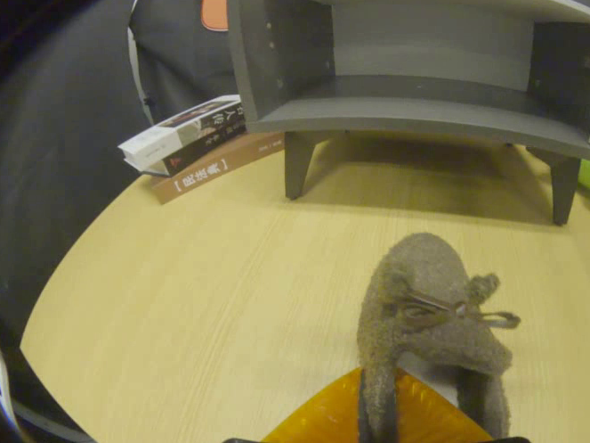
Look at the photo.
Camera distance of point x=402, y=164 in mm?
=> 401 mm.
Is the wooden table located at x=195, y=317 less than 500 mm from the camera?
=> Yes.
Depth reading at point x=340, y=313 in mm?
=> 226 mm.
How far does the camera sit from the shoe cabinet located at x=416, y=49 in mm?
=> 390 mm.
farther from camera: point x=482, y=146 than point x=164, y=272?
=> Yes.
